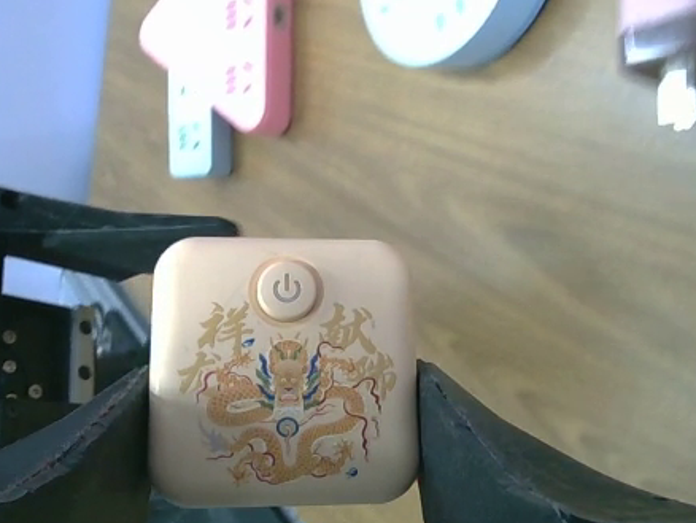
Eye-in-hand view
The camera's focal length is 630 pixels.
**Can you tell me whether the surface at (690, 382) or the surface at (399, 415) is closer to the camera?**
the surface at (399, 415)

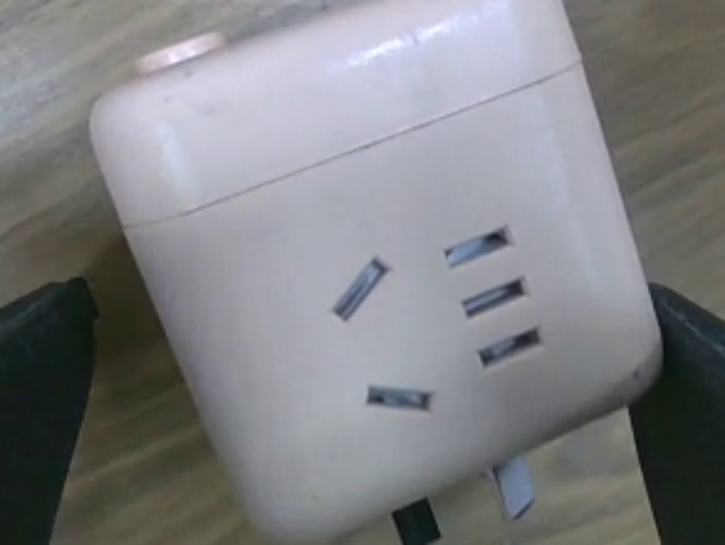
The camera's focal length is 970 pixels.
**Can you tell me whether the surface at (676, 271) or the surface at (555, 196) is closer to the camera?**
the surface at (555, 196)

